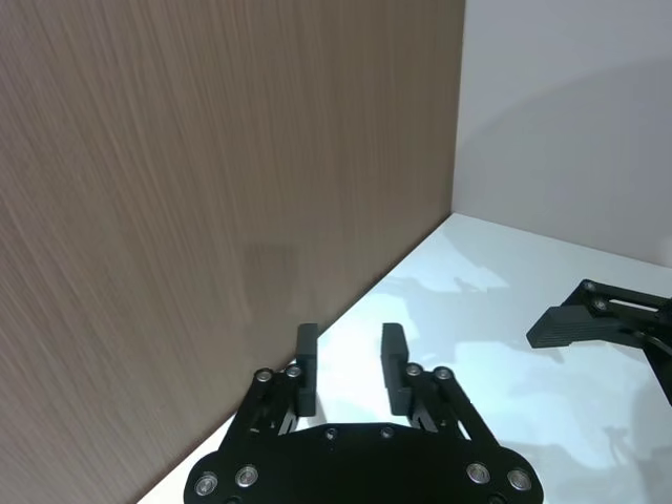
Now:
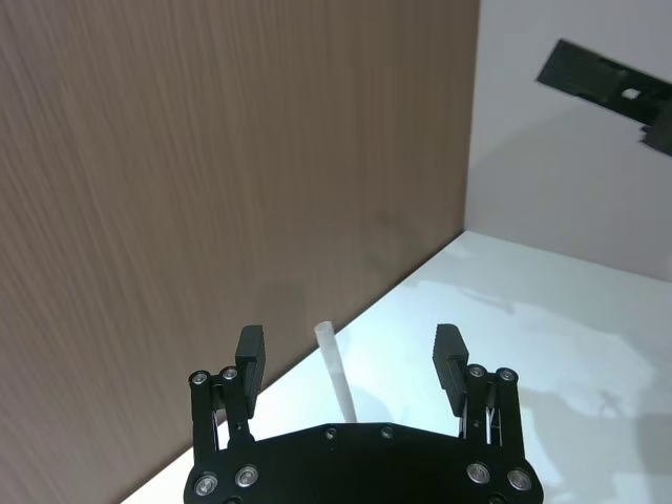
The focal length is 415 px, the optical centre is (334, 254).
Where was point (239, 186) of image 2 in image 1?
[203, 191]
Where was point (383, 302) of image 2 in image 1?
[369, 296]
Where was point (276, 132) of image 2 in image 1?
[243, 127]
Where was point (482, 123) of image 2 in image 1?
[471, 99]
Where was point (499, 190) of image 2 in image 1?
[489, 170]
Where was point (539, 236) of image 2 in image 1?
[530, 218]
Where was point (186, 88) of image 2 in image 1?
[128, 84]
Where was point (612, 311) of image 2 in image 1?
hidden
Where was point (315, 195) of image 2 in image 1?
[291, 192]
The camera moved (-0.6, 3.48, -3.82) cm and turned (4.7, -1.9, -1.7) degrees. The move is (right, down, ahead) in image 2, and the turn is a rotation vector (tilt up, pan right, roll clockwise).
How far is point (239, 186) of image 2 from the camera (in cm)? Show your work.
Match in image 1: (203, 191)
Lens distortion: small
With the camera's turn undone = (203, 191) rotated by (-4.7, 1.9, 1.7) degrees = (221, 222)
Shift in y = 222 − 186 = 36 px
Pixels from centre = 222 − 254 = -32 px
Depth = (focal length × move down − pixels from centre × move ahead) / shift = (415 × 3.48 − (-32) × (-3.82)) / 36 = (1444.2 − 122.24) / 36 = 1321.96 / 36 = 36.7 cm
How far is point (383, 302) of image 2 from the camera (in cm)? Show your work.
Match in image 1: (369, 296)
Lens distortion: small
With the camera's turn undone = (369, 296) rotated by (-4.7, 1.9, 1.7) degrees = (382, 332)
Shift in y = 332 − 302 = 30 px
Pixels from centre = 332 − 254 = 78 px
Depth = (focal length × move down − pixels from centre × move ahead) / shift = (415 × 3.48 − 78 × (-3.82)) / 30 = (1444.2 − (-297.96)) / 30 = 1742.16 / 30 = 58.1 cm
